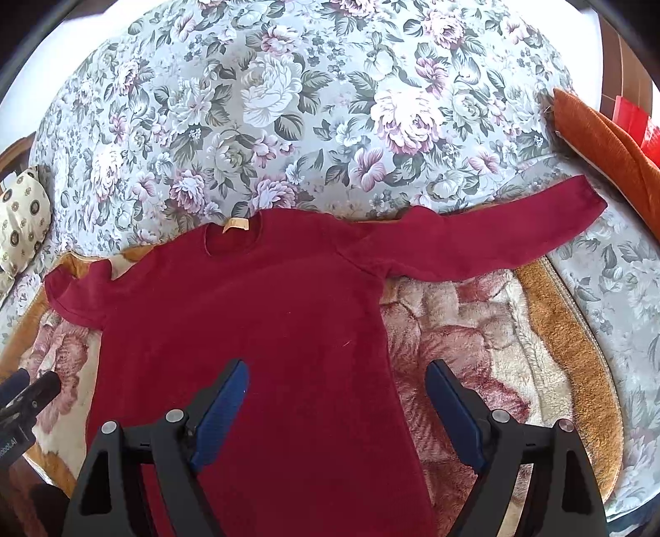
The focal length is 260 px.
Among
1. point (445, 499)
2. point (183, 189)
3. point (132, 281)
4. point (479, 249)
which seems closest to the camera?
point (445, 499)

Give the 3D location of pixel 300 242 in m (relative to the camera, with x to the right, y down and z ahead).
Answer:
(-0.041, -0.035, 0.350)

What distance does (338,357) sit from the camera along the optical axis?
0.679 ft

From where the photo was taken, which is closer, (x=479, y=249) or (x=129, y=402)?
(x=129, y=402)

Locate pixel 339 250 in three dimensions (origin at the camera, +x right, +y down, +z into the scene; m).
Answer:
(0.012, -0.023, 0.321)

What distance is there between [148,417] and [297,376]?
0.525 feet

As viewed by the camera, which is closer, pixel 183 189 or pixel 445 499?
pixel 445 499

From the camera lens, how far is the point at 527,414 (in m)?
0.148

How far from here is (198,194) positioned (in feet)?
1.251

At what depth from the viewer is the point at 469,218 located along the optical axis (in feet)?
1.118

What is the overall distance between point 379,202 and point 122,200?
495mm

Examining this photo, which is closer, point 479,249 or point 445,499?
point 445,499

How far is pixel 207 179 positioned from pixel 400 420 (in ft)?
1.383

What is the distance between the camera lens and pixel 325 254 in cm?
32.0

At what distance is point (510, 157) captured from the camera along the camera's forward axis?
0.330 meters

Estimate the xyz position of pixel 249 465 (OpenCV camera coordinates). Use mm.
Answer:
(-62, 145, 143)

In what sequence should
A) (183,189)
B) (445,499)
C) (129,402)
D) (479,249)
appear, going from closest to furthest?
(445,499)
(129,402)
(479,249)
(183,189)

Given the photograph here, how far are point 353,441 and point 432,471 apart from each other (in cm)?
6.9

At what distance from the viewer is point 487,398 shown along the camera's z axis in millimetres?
165

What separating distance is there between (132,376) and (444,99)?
0.579 meters

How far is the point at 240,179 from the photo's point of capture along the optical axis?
37.5 centimetres

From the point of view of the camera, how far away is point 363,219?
0.405 meters

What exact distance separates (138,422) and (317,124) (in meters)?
0.445
